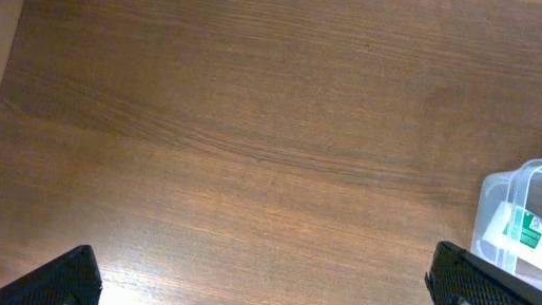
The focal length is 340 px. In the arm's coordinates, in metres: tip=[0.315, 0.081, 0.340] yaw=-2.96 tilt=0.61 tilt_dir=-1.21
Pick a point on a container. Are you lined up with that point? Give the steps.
Container: at (525, 193)
Going straight down, the gripper lands at: (301, 206)
Offset right in the picture ≈ 0.221 m
Offset up in the picture ≈ 0.019 m
Picture right, in the arm's axes = (cos(yaw), sin(yaw)) = (cos(-2.96), sin(-2.96)) = (-0.984, -0.181)
Picture up, in the arm's axes = (-sin(yaw), cos(yaw)) = (0.181, -0.984)
Move = offset right × picture right + offset up × picture up = 0.221 × (-0.984, -0.181) + 0.019 × (0.181, -0.984) = (-0.214, -0.059) m
New position = tip + move = (0.315, 0.081) + (-0.214, -0.059) = (0.101, 0.022) m
Distance to move = √((-0.214)² + (-0.059)²) = 0.222 m
Lined up (within 0.02 m)? 0.222 ≥ 0.02, so no
